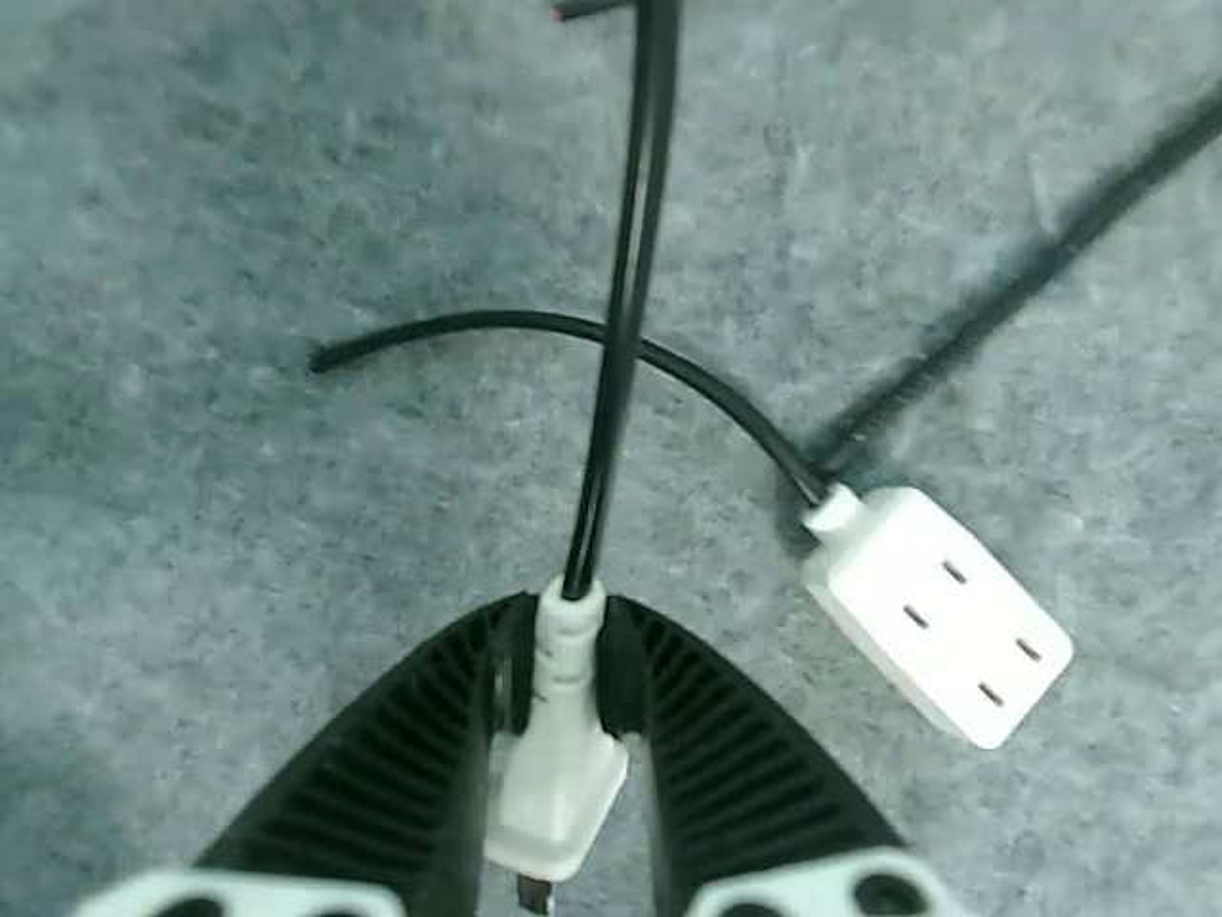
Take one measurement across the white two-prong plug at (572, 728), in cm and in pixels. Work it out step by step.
Physical span ≈ 4.1 cm
Opposite edges: (535, 879), (605, 595)
Apparent span = √((605 − 535)² + (879 − 595)²) = 292 px
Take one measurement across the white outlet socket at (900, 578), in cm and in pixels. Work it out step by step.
Physical span ≈ 5.5 cm
Opposite edges: (823, 501), (1030, 708)
Apparent span = √((1030 − 823)² + (708 − 501)²) = 293 px
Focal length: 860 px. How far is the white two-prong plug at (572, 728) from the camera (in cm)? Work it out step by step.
Depth = focal length × physical span / apparent span = 860 × 4.1 / 292 = 12.1 cm
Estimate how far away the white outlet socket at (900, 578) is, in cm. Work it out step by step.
Depth = focal length × physical span / apparent span = 860 × 5.5 / 293 = 16.1 cm
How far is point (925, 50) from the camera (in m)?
0.17
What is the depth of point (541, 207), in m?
0.18
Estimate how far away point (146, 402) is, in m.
0.20
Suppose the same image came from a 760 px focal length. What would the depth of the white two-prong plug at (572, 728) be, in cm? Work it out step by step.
Depth = focal length × physical span / apparent span = 760 × 4.1 / 292 = 10.7 cm
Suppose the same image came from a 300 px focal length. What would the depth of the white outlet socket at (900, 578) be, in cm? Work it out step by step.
Depth = focal length × physical span / apparent span = 300 × 5.5 / 293 = 5.6 cm
